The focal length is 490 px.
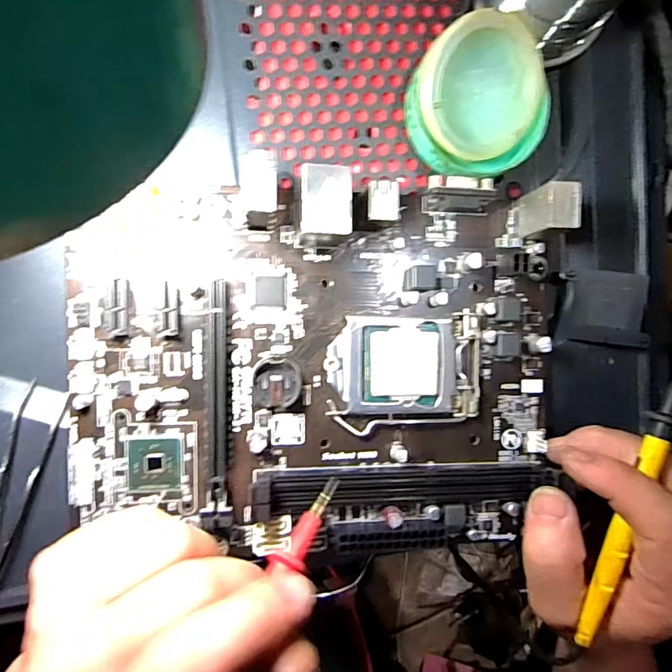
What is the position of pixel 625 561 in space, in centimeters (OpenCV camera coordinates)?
(12.3, 9.7, 20.6)

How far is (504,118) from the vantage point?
0.777ft

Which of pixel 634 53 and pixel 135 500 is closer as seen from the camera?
pixel 135 500

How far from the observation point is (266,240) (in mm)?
225

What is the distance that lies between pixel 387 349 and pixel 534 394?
0.082 metres

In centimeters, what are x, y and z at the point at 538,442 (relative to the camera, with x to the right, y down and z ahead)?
(10.0, 5.4, 24.2)

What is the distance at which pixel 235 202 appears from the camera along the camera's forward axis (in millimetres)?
224

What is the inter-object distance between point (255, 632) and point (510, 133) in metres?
0.232

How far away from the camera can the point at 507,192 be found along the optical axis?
250 millimetres

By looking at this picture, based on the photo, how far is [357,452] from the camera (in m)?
0.230

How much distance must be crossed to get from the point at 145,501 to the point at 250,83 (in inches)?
7.60

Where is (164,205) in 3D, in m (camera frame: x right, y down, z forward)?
(-0.075, -0.056, 0.215)

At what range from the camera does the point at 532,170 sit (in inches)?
10.00

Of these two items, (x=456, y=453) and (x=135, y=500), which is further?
(x=456, y=453)

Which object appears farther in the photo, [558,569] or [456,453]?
[456,453]

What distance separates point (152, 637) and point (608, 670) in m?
0.241

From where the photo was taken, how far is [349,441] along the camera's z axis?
23.0 cm

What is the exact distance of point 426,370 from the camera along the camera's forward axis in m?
0.231

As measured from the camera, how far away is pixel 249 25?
0.224 m

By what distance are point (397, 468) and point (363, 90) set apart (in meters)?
0.180

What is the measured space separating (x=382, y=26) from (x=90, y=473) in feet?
0.796
